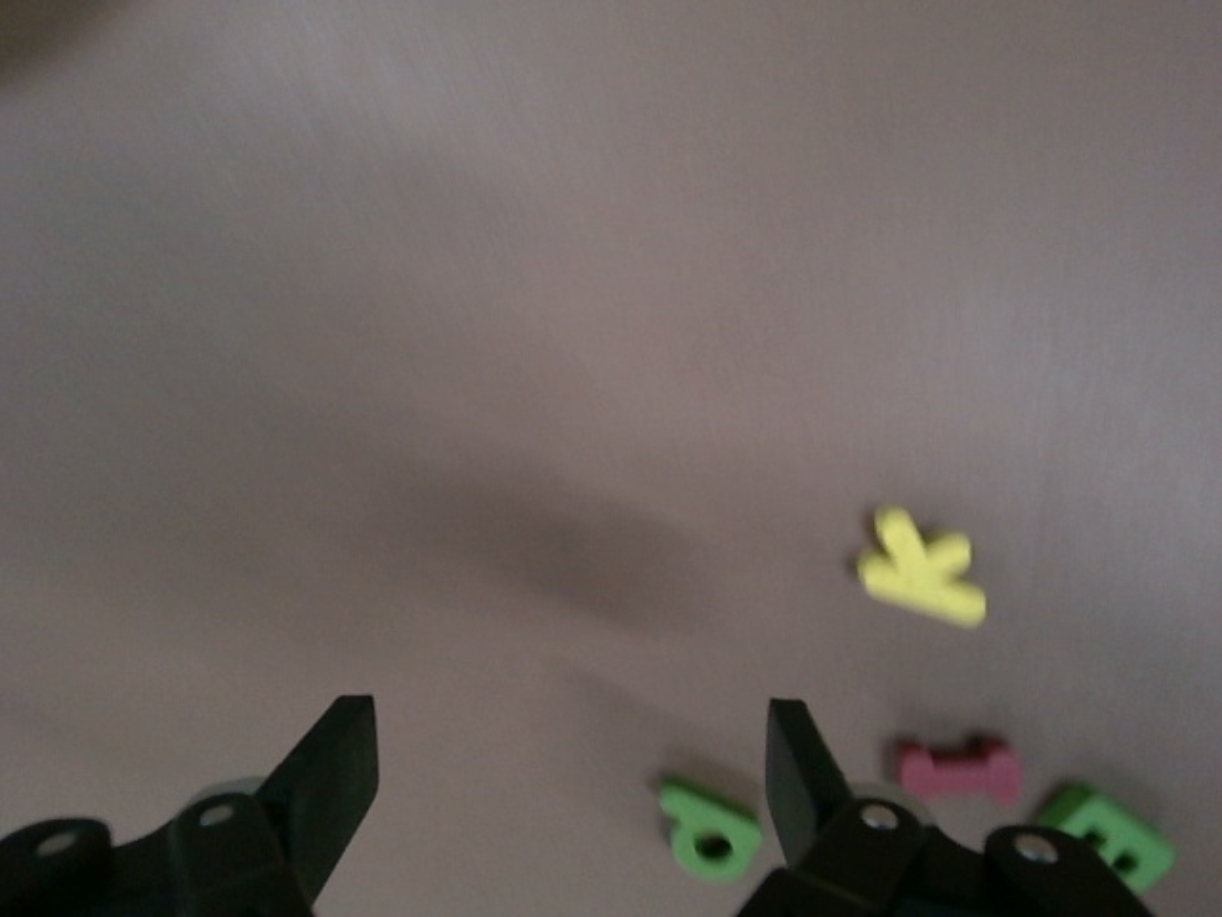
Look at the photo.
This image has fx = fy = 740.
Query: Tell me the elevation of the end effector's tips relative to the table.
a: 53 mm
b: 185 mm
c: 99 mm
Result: a
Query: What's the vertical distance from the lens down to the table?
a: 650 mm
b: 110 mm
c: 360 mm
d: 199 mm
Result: d
